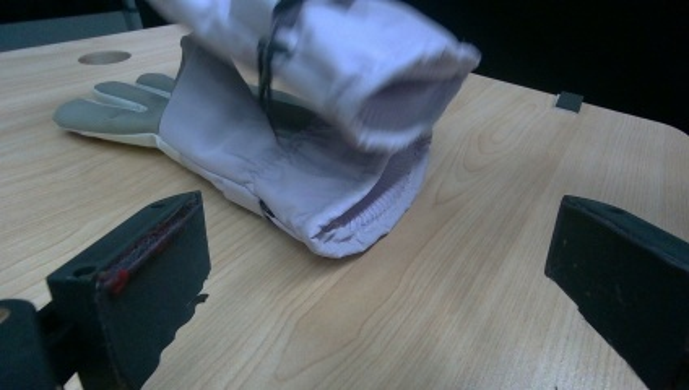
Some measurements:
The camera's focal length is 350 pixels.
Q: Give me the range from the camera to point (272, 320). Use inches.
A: 5.6 in
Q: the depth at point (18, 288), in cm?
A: 14.7 cm
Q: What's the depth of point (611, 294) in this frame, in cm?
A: 7.3 cm
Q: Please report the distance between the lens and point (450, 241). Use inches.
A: 7.3 in
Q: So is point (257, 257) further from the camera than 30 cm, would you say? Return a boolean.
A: false
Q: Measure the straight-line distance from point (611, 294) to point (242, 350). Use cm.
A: 11.7 cm
